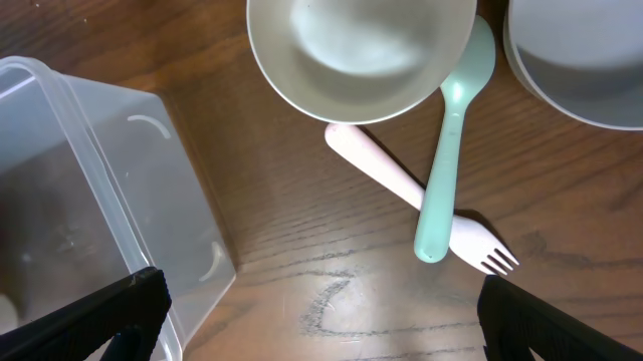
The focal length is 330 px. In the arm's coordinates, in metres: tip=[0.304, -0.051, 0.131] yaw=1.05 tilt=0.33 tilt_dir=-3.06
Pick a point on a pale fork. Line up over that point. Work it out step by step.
Pale fork: pixel (374, 164)
Going straight down, the gripper lands at: (357, 197)
Offset right in the picture ≈ 0.012 m
Offset up in the picture ≈ 0.024 m
Picture right, in the arm's axes = (cos(yaw), sin(yaw)) = (cos(1.05), sin(1.05)) = (0.498, 0.867)
Picture up, in the arm's axes = (-sin(yaw), cos(yaw)) = (-0.867, 0.498)
Move = offset right * picture right + offset up * picture up = 0.012 * (0.498, 0.867) + 0.024 * (-0.867, 0.498) = (-0.015, 0.022) m
Target = tip + move = (0.304, -0.051) + (-0.015, 0.022) = (0.289, -0.029) m
Length of the move = sqrt((-0.015)^2 + 0.022^2) = 0.027 m
Lined up to begin with (within 0.02 m)? 0.027 >= 0.02, so no
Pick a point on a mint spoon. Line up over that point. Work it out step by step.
Mint spoon: pixel (449, 150)
Going straight down, the gripper lands at: (357, 197)
Offset right in the picture ≈ 0.060 m
Offset up in the picture ≈ 0.034 m
Picture right, in the arm's axes = (cos(yaw), sin(yaw)) = (cos(1.05), sin(1.05)) = (0.498, 0.867)
Picture up, in the arm's axes = (-sin(yaw), cos(yaw)) = (-0.867, 0.498)
Move = offset right * picture right + offset up * picture up = 0.060 * (0.498, 0.867) + 0.034 * (-0.867, 0.498) = (0.000, 0.069) m
Target = tip + move = (0.304, -0.051) + (0.000, 0.069) = (0.304, 0.018) m
Length of the move = sqrt(0.000^2 + 0.069^2) = 0.069 m
Lined up to begin with (within 0.02 m)? 0.069 >= 0.02, so no
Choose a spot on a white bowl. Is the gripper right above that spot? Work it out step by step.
White bowl: pixel (363, 50)
Going straight down, the gripper lands at: (357, 197)
Offset right in the picture ≈ 0.002 m
Offset up in the picture ≈ 0.099 m
Picture right, in the arm's axes = (cos(yaw), sin(yaw)) = (cos(1.05), sin(1.05)) = (0.498, 0.867)
Picture up, in the arm's axes = (-sin(yaw), cos(yaw)) = (-0.867, 0.498)
Move = offset right * picture right + offset up * picture up = 0.002 * (0.498, 0.867) + 0.099 * (-0.867, 0.498) = (-0.085, 0.051) m
Target = tip + move = (0.304, -0.051) + (-0.085, 0.051) = (0.219, 0.000) m
Length of the move = sqrt((-0.085)^2 + 0.051^2) = 0.099 m
Lined up (within 0.02 m)? 0.099 >= 0.02, so no
